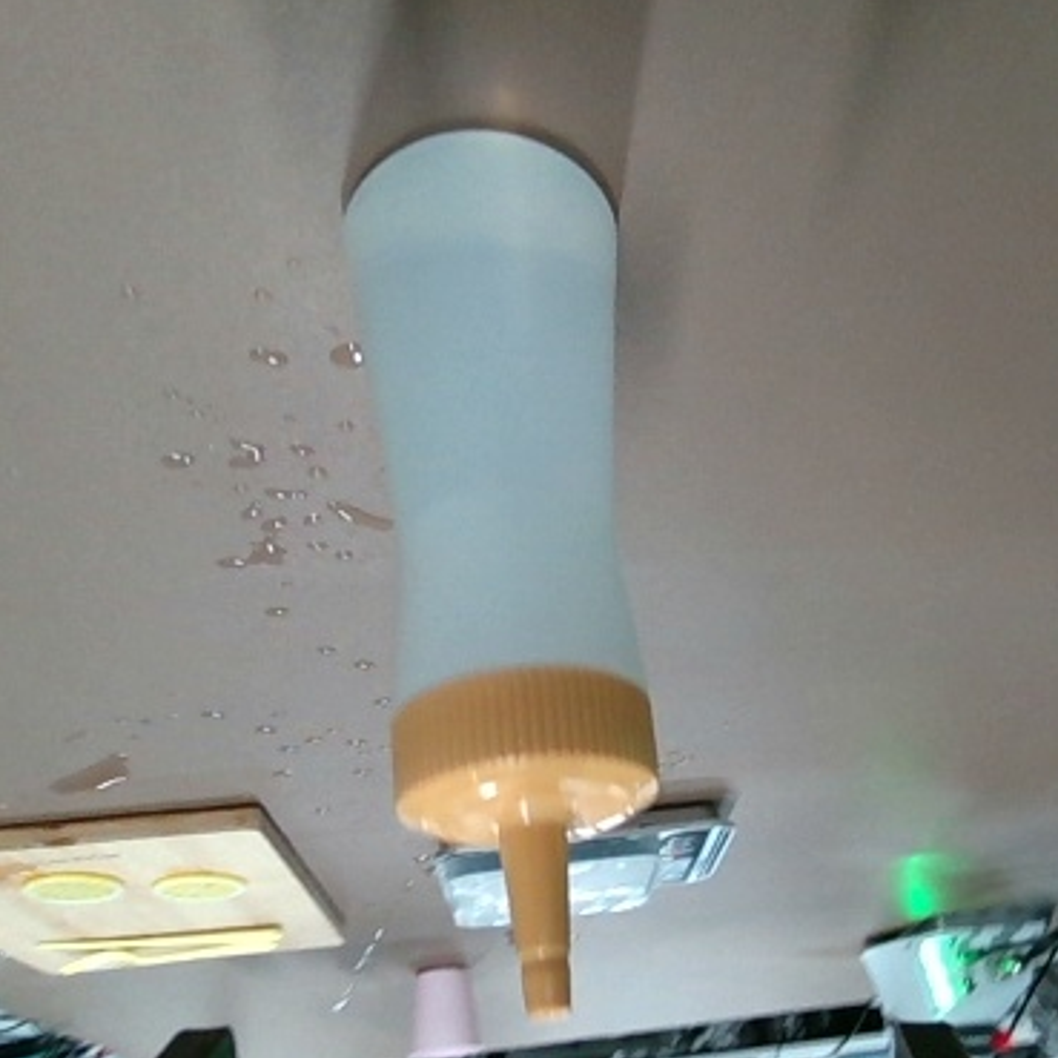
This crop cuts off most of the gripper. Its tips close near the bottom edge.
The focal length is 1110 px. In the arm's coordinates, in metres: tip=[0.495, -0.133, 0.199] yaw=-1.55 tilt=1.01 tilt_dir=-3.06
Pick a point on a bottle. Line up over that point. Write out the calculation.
Bottle: at (485, 483)
Spot straight below the gripper: (493, 78)
Gap right in the image ≈ -0.009 m
Gap up in the image ≈ -0.023 m
Image right, in the arm's axes = (cos(yaw), sin(yaw)) = (cos(-1.55), sin(-1.55)) = (0.021, -1.000)
Image up, in the arm's axes = (-sin(yaw), cos(yaw)) = (1.000, 0.021)
Move = gap right · image right + gap up · image up = -0.009 · (0.021, -1.000) + (-0.023) · (1.000, 0.021) = (-0.023, 0.009) m
Goal = tip + move = (0.495, -0.133) + (-0.023, 0.009) = (0.472, -0.124) m
Length of the move = √((-0.023)² + 0.009²) = 0.025 m
Lined up to begin with (within 0.02 m)? 0.025 ≥ 0.02, so no
